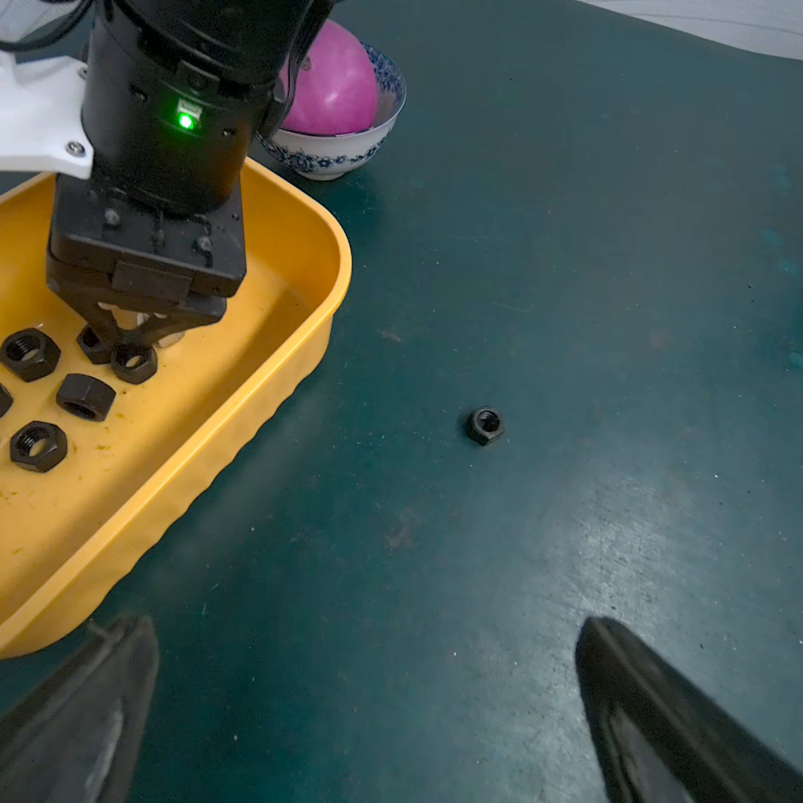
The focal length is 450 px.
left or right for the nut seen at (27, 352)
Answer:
left
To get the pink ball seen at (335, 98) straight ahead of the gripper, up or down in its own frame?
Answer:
up
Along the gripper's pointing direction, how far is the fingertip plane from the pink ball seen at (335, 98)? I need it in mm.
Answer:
257
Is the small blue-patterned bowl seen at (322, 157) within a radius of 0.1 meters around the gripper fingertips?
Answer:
no
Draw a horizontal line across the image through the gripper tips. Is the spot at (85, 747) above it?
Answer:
no
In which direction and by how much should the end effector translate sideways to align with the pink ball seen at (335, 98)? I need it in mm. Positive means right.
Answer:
-19
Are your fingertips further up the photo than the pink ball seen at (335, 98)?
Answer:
no
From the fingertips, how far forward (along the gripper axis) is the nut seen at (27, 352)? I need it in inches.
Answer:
6.6
